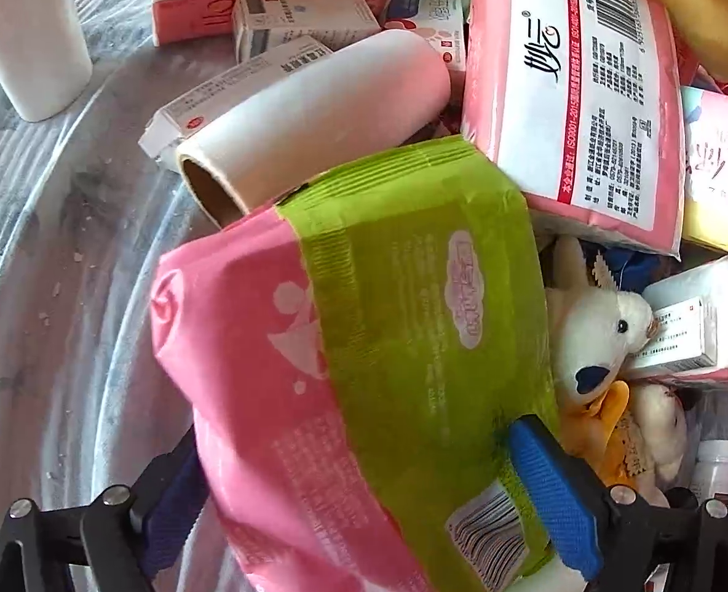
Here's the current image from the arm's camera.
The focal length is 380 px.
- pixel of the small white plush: (x=602, y=327)
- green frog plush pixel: no green frog plush visible
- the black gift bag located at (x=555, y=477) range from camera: no black gift bag in this image
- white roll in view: yes
